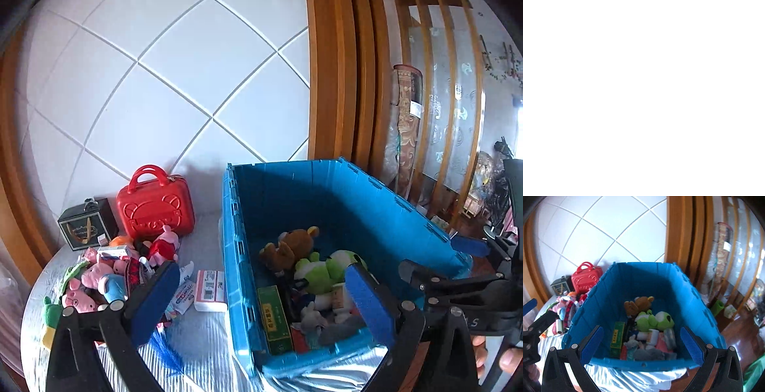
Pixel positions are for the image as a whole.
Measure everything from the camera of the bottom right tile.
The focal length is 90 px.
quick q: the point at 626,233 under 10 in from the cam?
no
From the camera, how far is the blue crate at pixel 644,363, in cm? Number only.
14
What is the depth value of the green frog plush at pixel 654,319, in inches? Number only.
17
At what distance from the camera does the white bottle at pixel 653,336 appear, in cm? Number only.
39
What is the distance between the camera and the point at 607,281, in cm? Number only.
42
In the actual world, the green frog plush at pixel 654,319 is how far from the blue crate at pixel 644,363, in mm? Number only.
307
